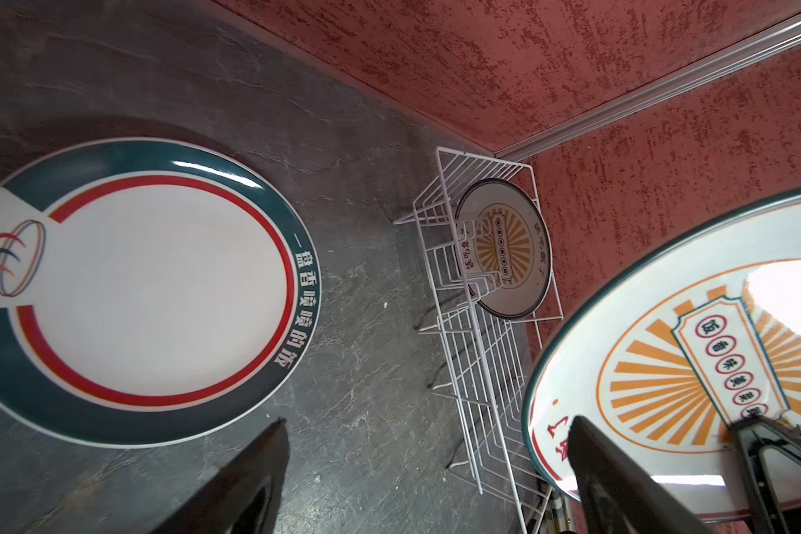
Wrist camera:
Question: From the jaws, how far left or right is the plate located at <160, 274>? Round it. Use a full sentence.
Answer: In the left-right direction, the plate located at <160, 274> is displaced from the claw by 19 centimeters left.

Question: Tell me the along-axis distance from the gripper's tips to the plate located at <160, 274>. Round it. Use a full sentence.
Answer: The fingertips would draw level with the plate located at <160, 274> after a forward move of 14 centimeters.

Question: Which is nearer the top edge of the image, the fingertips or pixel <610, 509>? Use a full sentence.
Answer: The fingertips are nearer the top of the image than pixel <610, 509>.

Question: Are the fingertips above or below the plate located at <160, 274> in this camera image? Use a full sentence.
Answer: In the camera image, the fingertips are below the plate located at <160, 274>.

